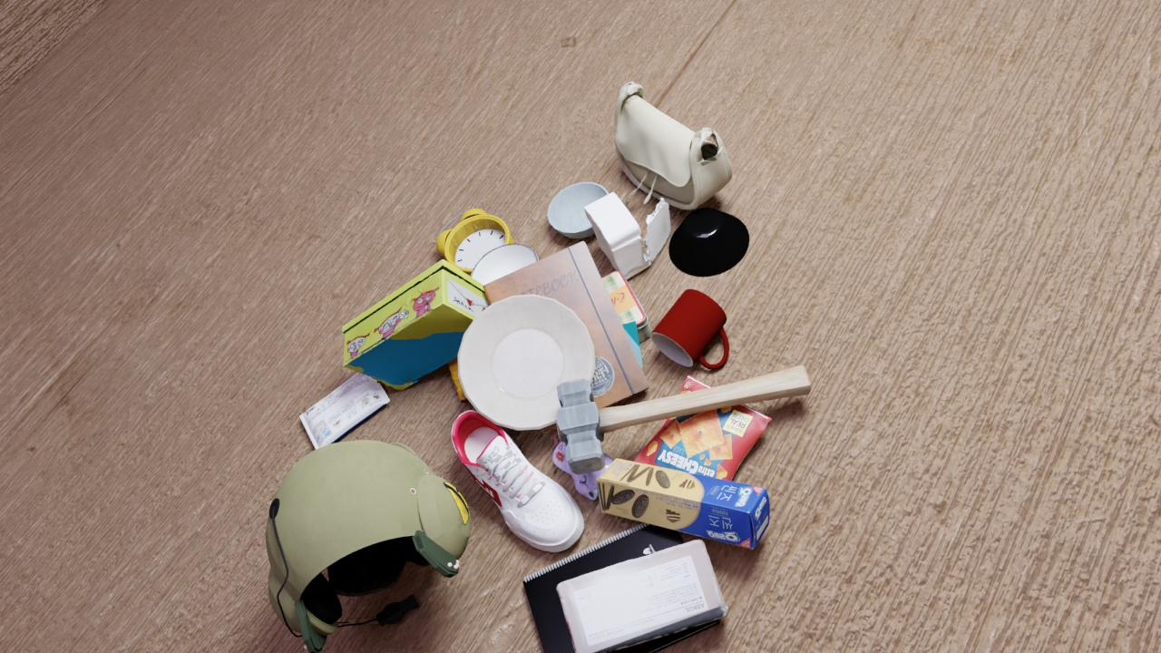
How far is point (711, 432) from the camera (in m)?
1.056
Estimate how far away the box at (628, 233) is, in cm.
126.4
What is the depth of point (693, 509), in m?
0.983
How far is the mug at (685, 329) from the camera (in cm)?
115.6
